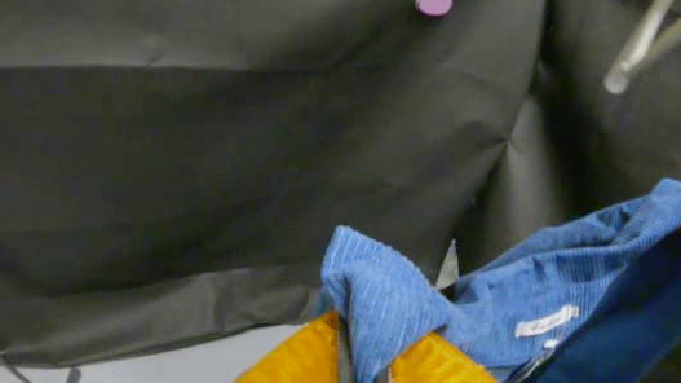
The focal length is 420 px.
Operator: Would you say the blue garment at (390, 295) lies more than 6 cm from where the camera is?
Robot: yes
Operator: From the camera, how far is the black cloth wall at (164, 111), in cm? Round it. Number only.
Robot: 55
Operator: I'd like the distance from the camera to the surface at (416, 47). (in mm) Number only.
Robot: 711
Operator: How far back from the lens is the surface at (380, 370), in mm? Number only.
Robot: 108
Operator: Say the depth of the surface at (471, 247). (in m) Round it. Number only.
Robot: 1.13
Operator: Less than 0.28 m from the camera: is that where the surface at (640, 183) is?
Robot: no
